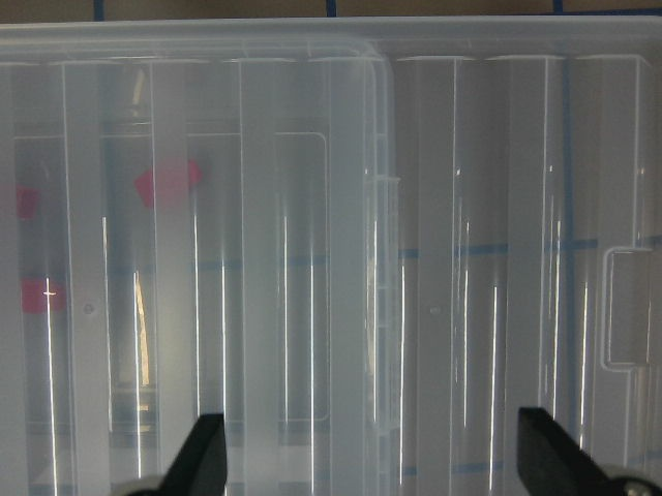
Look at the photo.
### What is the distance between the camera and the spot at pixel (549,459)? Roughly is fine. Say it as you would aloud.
twelve centimetres

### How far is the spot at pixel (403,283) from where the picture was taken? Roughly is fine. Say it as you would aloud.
fifty-one centimetres

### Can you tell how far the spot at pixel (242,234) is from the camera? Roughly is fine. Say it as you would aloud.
forty-nine centimetres

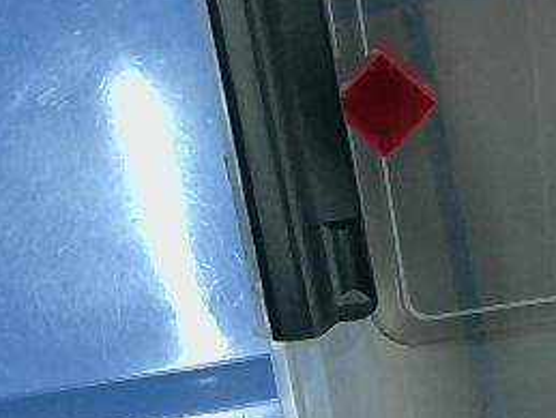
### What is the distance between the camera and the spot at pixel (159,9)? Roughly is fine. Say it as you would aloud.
forty-five centimetres

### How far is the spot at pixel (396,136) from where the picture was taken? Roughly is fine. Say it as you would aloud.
thirty-nine centimetres

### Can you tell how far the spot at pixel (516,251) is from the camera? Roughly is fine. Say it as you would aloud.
forty-six centimetres

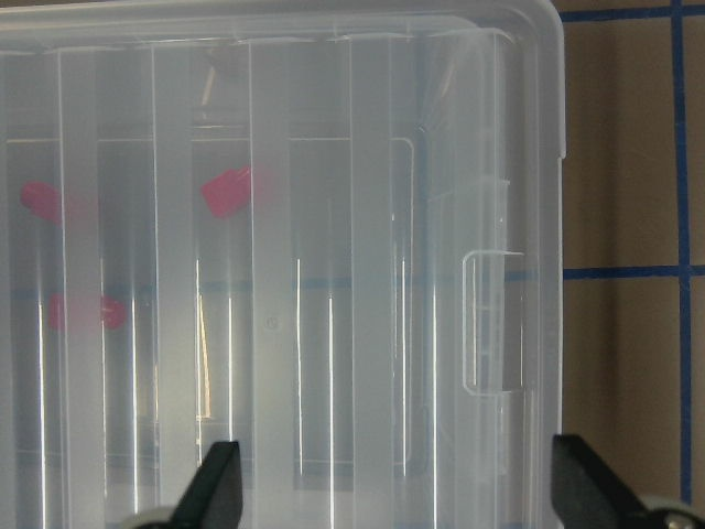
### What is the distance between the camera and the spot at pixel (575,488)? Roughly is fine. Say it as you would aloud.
thirteen centimetres

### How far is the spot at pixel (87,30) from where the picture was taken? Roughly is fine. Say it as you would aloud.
thirty-one centimetres

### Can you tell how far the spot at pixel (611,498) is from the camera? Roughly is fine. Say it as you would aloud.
eleven centimetres

